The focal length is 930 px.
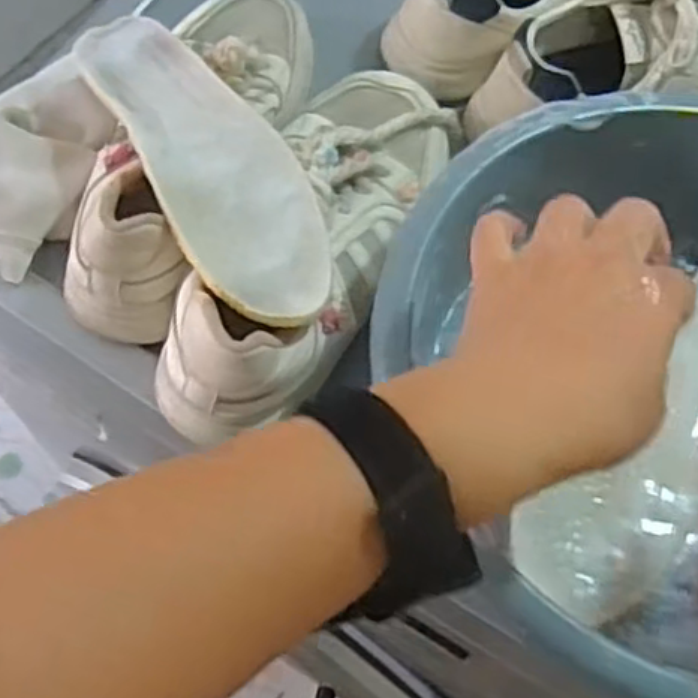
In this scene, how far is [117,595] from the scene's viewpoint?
24.0 cm

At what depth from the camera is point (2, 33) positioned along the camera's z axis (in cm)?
163.5

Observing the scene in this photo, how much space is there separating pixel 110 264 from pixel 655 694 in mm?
312

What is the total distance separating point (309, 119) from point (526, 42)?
0.13 m

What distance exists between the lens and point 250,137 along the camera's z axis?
507 millimetres

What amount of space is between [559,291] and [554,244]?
0.03 m

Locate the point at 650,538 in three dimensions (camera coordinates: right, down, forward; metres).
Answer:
(0.149, 0.091, 0.496)

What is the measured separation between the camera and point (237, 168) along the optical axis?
1.638ft

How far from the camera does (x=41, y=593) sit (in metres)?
0.23

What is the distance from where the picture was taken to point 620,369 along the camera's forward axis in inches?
12.51

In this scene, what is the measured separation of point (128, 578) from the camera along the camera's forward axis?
0.795 ft

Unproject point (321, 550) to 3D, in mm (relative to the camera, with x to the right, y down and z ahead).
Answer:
(-9, 55, 269)

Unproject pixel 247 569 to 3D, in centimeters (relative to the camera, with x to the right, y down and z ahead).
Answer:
(-2.8, 5.8, 25.9)

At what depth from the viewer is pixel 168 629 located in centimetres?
24.8

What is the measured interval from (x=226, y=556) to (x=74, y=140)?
0.41 meters

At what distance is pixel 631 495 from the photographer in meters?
0.50

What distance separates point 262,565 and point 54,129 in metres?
0.42
